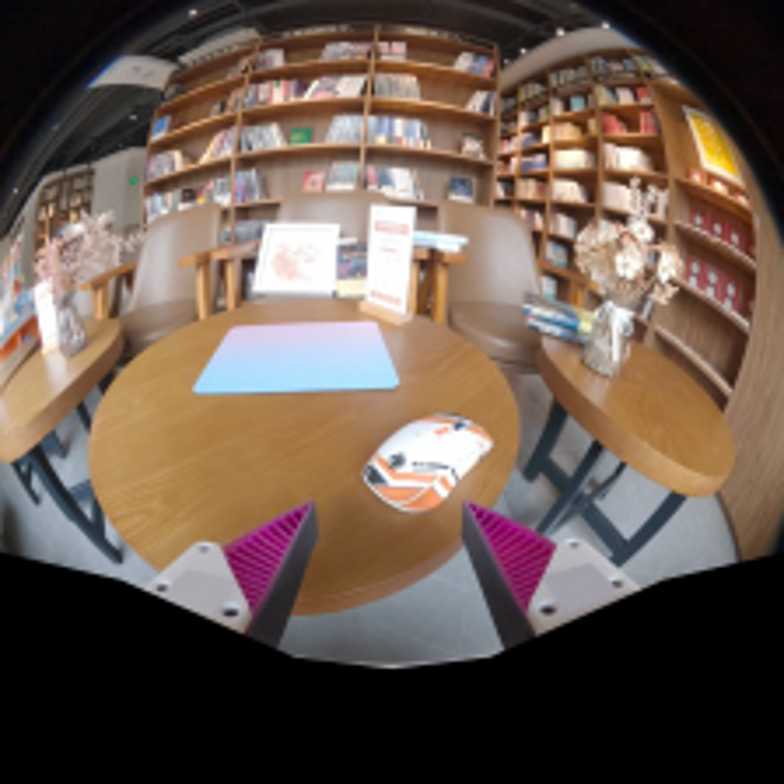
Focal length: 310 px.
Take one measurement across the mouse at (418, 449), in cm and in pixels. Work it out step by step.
Physical size ≈ 6.4 cm
Endpoints: (399, 430), (453, 484)
Size in the image = sqrt((453 - 399)^2 + (484 - 430)^2) = 76 px
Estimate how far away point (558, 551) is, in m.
0.090
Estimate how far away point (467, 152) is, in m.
1.524
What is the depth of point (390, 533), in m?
0.207
